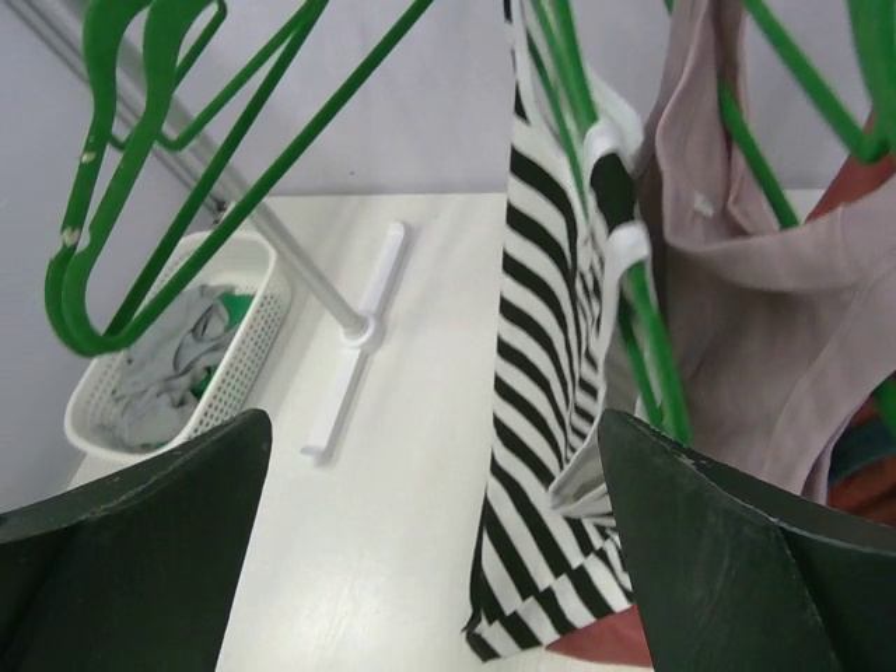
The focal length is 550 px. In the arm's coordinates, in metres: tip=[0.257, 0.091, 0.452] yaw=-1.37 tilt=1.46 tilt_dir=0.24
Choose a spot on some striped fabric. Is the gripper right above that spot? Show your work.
Striped fabric: pixel (549, 573)
Spot straight below the gripper: (583, 610)
Error right in the picture ≈ -0.027 m
Error up in the picture ≈ 0.033 m
Picture right, in the arm's axes = (cos(yaw), sin(yaw)) = (cos(-1.37), sin(-1.37)) = (0.199, -0.980)
Picture up, in the arm's axes = (-sin(yaw), cos(yaw)) = (0.980, 0.199)
Move = error right · picture right + error up · picture up = -0.027 · (0.199, -0.980) + 0.033 · (0.980, 0.199) = (0.027, 0.033) m
New position = tip + move = (0.257, 0.091) + (0.027, 0.033) = (0.284, 0.124) m
Length of the move = √(0.027² + 0.033²) = 0.043 m
Lined up (within 0.02 m)? 0.043 ≥ 0.02, so no
